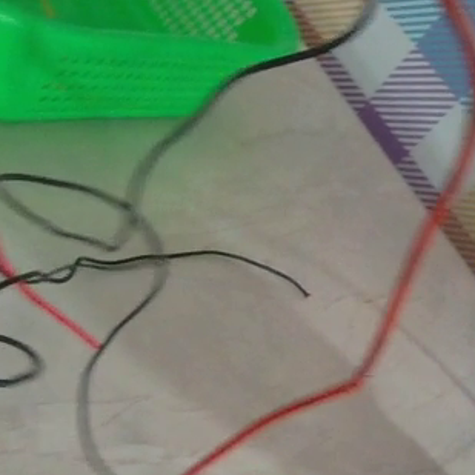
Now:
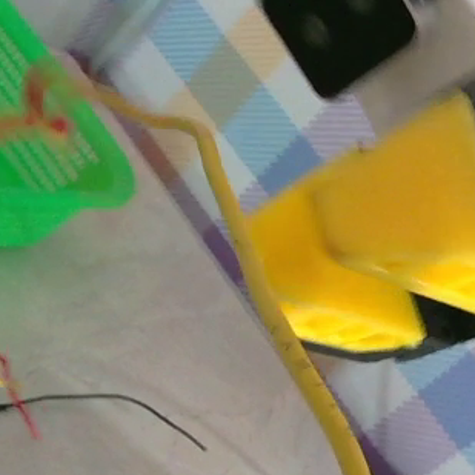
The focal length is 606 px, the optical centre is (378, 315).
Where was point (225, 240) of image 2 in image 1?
[381, 119]
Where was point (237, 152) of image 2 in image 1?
[393, 17]
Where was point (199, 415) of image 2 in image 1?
[372, 299]
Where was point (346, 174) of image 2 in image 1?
moved
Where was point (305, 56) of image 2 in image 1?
moved
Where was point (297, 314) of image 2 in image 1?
moved
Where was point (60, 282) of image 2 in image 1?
[225, 154]
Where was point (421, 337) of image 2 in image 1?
moved
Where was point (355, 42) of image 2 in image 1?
out of view
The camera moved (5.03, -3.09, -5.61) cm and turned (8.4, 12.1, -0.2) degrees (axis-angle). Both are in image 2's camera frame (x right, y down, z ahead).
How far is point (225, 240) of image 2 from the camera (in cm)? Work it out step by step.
Same point in image 1: (381, 119)
Lens distortion: small
Without the rotation = (381, 119) rotated by (-8.4, -12.1, 0.2) degrees = (254, 210)
Disparity in y = 210 - 240 = -30 px
Pixels from centre = 210 - 315 = -105 px
Depth = (focal length * move down - pixels from centre * move ahead) / disparity = (606 * (-3.09) - (-105) * (-5.61)) / (-30) = (-1872.54 - 589.05) / (-30) = -2461.59 / (-30) = 82.1 cm
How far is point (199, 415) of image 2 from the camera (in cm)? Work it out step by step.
Same point in image 1: (372, 299)
Lens distortion: small
Without the rotation = (372, 299) rotated by (-8.4, -12.1, 0.2) degrees = (241, 389)
Disparity in x = 241 - 199 = 42 px
Pixels from centre = 241 - 378 = -137 px
Depth = (focal length * move right - pixels from centre * move ahead) / disparity = (606 * 5.03 - (-137) * (-5.61)) / 42 = (3048.18 - 768.57) / 42 = 2279.61 / 42 = 54.3 cm
